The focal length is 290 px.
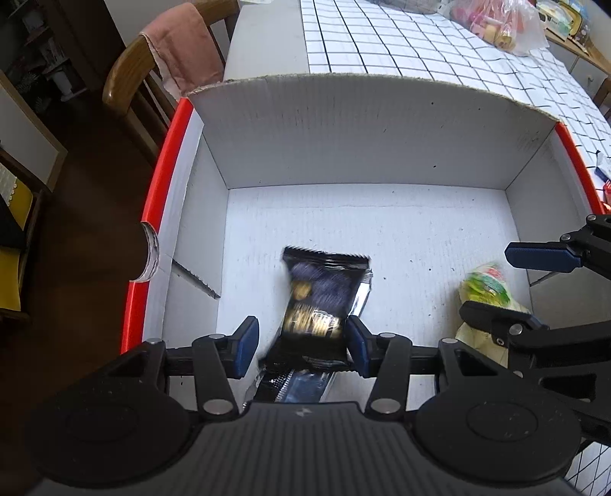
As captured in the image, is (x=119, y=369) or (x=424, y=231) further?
(x=424, y=231)

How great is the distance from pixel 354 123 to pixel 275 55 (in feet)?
0.828

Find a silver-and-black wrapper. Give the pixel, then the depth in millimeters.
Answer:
(301, 385), 162 millimeters

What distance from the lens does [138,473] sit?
0.113 feet

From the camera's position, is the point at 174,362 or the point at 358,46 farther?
the point at 358,46

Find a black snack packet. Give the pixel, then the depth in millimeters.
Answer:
[324, 297], 144 millimeters

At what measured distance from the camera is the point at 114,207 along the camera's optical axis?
1.125 m

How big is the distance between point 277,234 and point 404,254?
100 mm

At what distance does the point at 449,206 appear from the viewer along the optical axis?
0.738 ft

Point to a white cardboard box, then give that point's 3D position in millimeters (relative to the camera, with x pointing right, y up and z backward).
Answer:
[366, 140], at (46, 81, -190)

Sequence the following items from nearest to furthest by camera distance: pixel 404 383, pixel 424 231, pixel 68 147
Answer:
pixel 404 383
pixel 424 231
pixel 68 147

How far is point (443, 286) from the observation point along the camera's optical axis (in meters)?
0.201

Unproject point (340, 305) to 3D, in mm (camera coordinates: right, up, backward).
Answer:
(19, -26, -142)

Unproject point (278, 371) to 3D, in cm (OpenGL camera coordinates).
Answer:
(-1.4, -7.1, -16.2)

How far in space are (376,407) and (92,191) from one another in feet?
5.323

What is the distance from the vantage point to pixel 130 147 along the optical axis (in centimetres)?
126.6

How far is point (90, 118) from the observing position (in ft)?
4.800

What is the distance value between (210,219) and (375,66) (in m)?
0.298

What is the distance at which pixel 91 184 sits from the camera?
3.946 ft

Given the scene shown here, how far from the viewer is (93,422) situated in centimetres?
4.3
